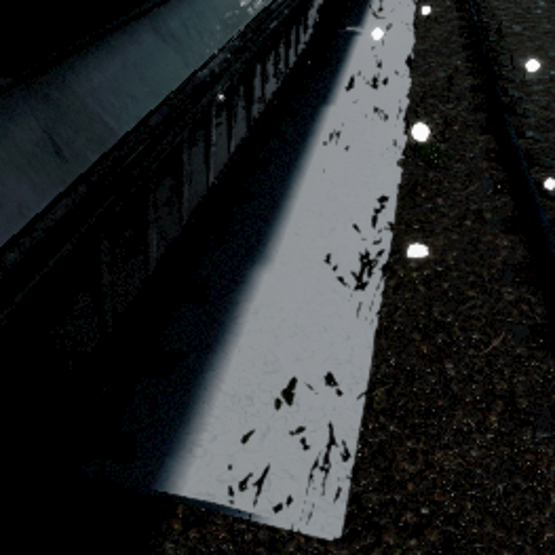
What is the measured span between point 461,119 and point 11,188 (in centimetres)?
626

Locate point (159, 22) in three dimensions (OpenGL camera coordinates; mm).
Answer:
(-442, 977, -2812)

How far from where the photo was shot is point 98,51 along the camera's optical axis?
233 cm

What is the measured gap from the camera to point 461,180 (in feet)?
19.1

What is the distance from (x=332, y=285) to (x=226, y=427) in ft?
4.88

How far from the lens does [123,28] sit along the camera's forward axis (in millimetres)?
2541

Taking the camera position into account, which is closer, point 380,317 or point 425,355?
point 425,355

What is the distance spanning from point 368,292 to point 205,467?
1.86 meters

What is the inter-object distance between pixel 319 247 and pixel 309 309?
0.77 metres

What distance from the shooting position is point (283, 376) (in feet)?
11.7

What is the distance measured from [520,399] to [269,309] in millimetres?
1542

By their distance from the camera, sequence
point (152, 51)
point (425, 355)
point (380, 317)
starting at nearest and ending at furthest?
point (152, 51), point (425, 355), point (380, 317)

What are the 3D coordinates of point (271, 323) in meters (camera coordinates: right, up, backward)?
(-0.02, -0.28, -3.91)

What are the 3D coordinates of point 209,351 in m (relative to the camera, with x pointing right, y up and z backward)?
(-0.35, -0.41, -3.66)

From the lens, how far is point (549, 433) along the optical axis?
3.08m

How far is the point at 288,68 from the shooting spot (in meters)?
5.69

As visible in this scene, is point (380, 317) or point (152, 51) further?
point (380, 317)

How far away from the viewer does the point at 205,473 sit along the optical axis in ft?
9.59

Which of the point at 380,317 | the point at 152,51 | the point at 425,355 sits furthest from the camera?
the point at 380,317

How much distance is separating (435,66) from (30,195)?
8.34 m

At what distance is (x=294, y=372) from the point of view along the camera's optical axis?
3.58 m

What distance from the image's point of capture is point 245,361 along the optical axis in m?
3.61
